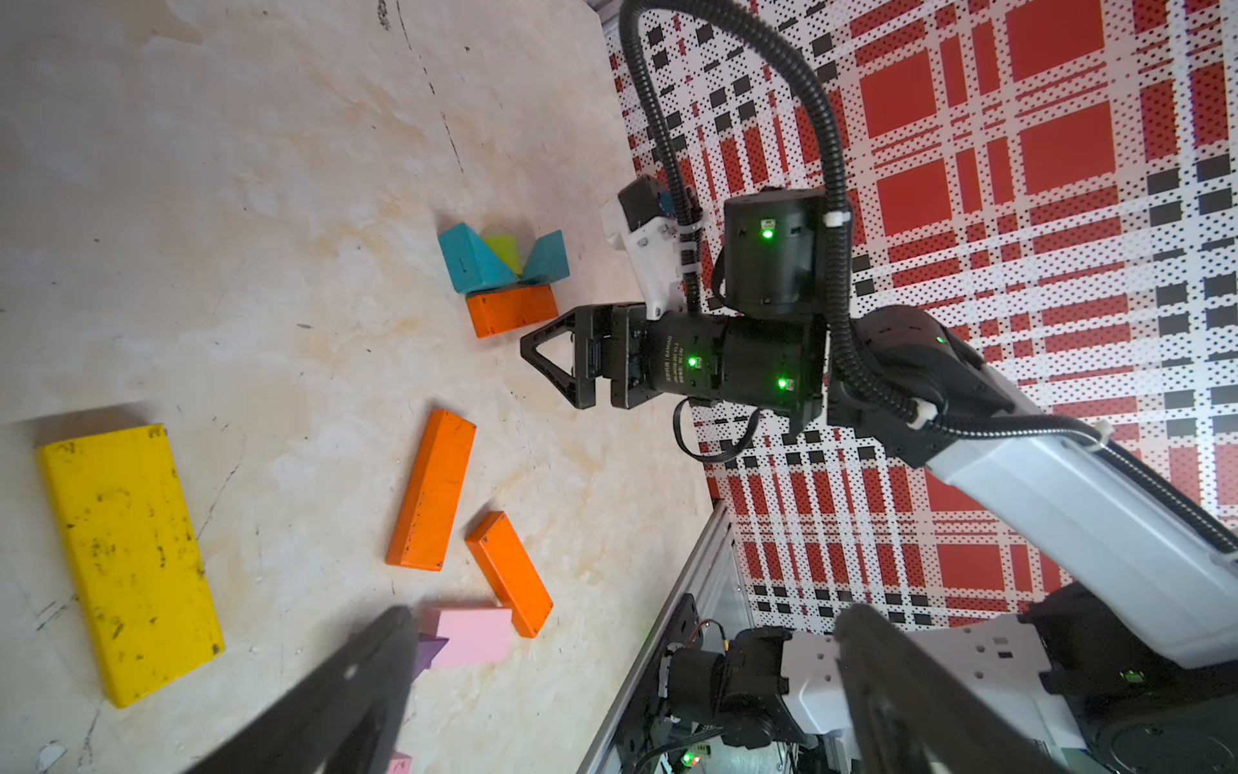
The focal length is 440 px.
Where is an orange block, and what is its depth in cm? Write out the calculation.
Location: (432, 498)
Edges: (409, 485), (459, 497)
Size in pixels = √((459 - 409)² + (497 - 485)²) = 51 px
Actual size ≈ 3.0 cm
Distance = focal length × actual size / size in pixels = 440 × 3.0 / 51 = 25.9 cm
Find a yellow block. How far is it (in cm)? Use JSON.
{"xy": [113, 485], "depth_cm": 15.4}
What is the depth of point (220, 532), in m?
0.19
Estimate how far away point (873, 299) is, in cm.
57.0
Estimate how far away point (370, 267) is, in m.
0.26
